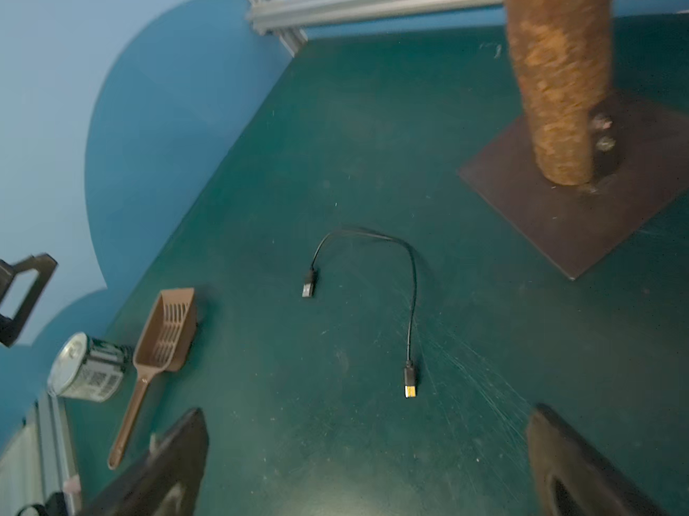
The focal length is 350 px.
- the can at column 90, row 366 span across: 3.6 inches
